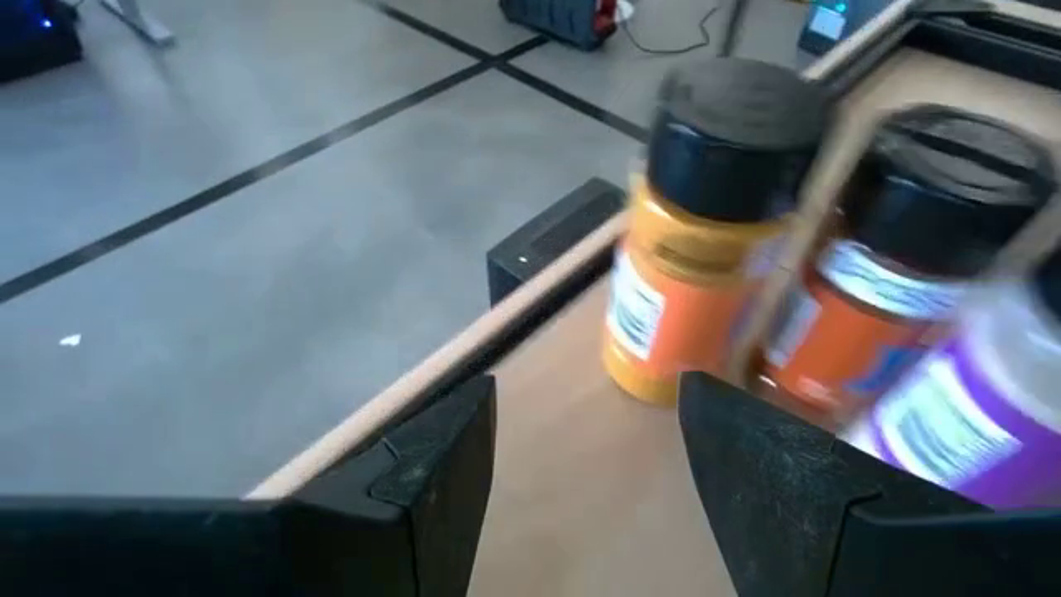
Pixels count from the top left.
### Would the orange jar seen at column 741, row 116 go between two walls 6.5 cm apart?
Yes

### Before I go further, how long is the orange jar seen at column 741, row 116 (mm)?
114 mm

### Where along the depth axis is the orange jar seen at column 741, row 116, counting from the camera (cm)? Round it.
12 cm

